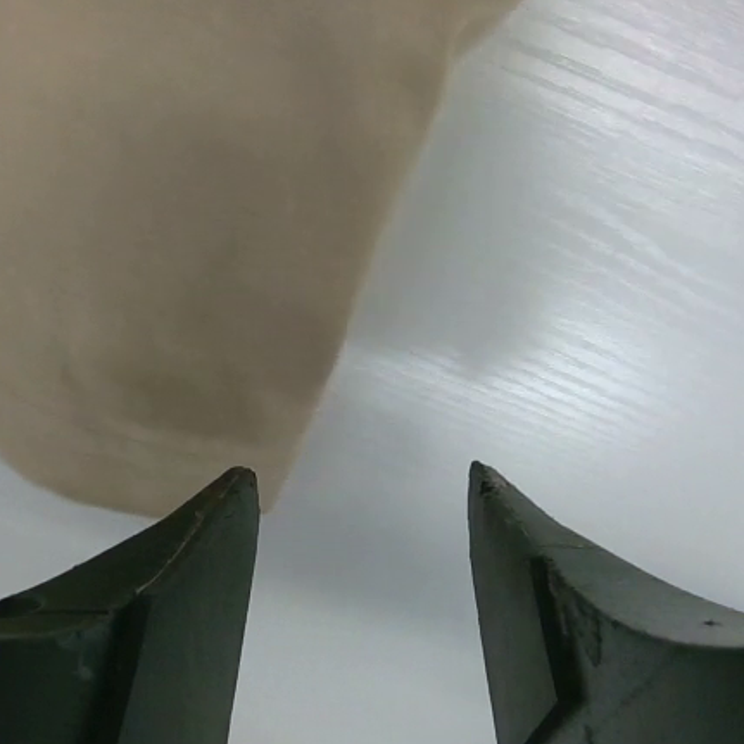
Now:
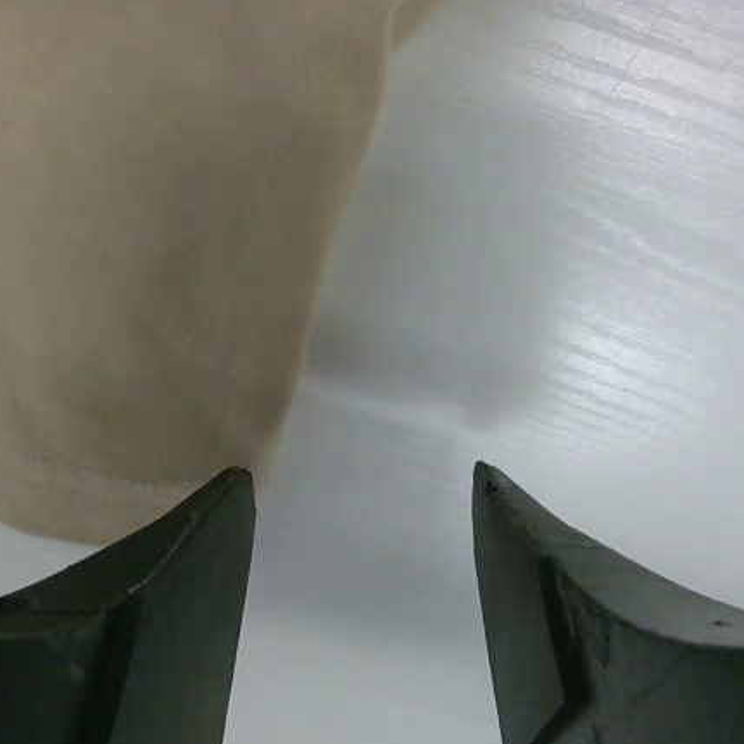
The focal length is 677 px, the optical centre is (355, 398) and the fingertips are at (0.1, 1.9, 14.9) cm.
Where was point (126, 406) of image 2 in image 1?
[173, 383]
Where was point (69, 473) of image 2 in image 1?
[115, 444]
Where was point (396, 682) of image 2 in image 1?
[396, 658]
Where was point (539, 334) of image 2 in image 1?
[555, 330]
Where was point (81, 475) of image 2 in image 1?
[127, 445]
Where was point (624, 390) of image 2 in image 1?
[631, 387]
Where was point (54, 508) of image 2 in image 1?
[98, 476]
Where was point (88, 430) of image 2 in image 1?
[136, 404]
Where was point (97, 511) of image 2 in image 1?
[140, 480]
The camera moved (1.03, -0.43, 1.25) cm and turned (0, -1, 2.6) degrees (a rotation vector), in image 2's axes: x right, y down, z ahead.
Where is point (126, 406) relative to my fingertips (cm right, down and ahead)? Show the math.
In image 1: (173, 383)
Lens distortion: small
Without the rotation = (173, 383) rotated by (0, 1, -2.6) degrees = (185, 391)
Shift in x = 185 - 126 = 59 px
Pixels from centre = 185 - 355 = -170 px
Depth = (focal length * move right - pixels from centre * move ahead) / shift = (677 * 1.03 - (-170) * 1.25) / 59 = (697.31 - (-212.5)) / 59 = 909.81 / 59 = 15.4 cm
Right of the camera = (x - centre x) * depth / focal length = (126 - 355) * 15.4 / 677 = -5.2 cm
Down from the camera = (y - centre y) * depth / focal length = (406 - 398) * 15.4 / 677 = 0.2 cm
From the fingertips = (right, down, depth) - fingertips = (-5.2, 0.2, 15.4) - (0.1, 1.9, 14.9) = (-5.3, -1.7, 0.5) cm
Between the fingers? no
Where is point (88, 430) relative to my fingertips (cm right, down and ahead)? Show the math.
In image 1: (136, 404)
Lens distortion: small
Without the rotation = (136, 404) rotated by (0, 1, -2.6) degrees = (149, 414)
Shift in x = 149 - 88 = 61 px
Pixels from centre = 149 - 355 = -206 px
Depth = (focal length * move right - pixels from centre * move ahead) / shift = (677 * 1.03 - (-206) * 1.25) / 61 = (697.31 - (-257.5)) / 61 = 954.81 / 61 = 15.7 cm
Right of the camera = (x - centre x) * depth / focal length = (88 - 355) * 15.7 / 677 = -6.2 cm
Down from the camera = (y - centre y) * depth / focal length = (430 - 398) * 15.7 / 677 = 0.7 cm
From the fingertips = (right, down, depth) - fingertips = (-6.2, 0.7, 15.7) - (0.1, 1.9, 14.9) = (-6.3, -1.2, 0.8) cm
Between the fingers? no
